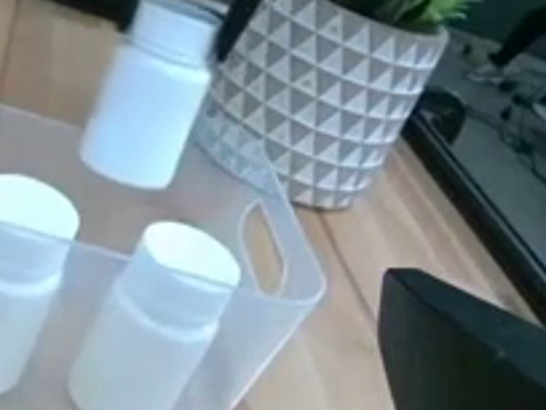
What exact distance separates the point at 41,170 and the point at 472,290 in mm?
296

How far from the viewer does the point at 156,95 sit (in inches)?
12.88

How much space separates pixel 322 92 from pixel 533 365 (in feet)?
1.47

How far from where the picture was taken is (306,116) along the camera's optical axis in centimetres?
53.6

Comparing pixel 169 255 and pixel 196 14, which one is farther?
pixel 196 14

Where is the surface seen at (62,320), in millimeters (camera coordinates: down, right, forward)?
(38, -69, 282)

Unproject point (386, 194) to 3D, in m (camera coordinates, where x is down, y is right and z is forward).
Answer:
(-0.008, 0.078, 0.650)

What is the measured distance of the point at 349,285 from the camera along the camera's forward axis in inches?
19.80

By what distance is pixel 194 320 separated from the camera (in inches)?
11.34

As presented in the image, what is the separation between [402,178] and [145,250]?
1.399 feet

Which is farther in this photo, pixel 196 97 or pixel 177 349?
pixel 196 97

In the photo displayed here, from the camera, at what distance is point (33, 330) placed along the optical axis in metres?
0.28

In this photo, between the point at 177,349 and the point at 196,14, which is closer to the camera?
the point at 177,349

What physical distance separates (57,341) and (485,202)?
1.458ft

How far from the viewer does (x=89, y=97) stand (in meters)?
0.57

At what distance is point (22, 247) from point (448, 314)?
18.6cm

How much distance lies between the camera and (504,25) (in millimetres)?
4258

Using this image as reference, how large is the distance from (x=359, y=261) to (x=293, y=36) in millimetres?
138

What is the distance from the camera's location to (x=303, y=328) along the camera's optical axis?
44.5 centimetres

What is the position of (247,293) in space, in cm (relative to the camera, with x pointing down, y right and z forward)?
(2.9, -0.9, 29.0)

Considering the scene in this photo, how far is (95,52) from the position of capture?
64.3cm
